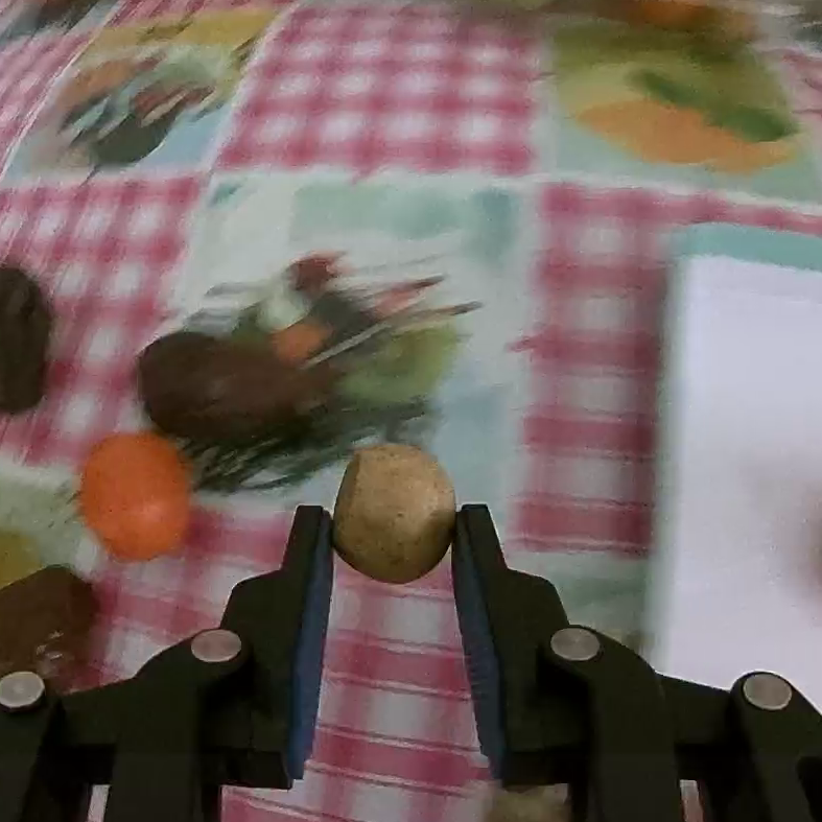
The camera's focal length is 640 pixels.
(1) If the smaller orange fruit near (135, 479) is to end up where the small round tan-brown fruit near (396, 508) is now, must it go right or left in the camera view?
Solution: right
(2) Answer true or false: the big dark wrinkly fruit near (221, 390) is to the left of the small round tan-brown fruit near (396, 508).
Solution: true
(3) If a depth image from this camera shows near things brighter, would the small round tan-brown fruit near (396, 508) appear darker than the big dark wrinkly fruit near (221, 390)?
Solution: no
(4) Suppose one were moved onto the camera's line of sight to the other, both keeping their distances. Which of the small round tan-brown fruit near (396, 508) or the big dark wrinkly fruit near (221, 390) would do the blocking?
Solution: the small round tan-brown fruit
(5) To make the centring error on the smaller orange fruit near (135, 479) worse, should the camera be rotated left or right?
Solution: right
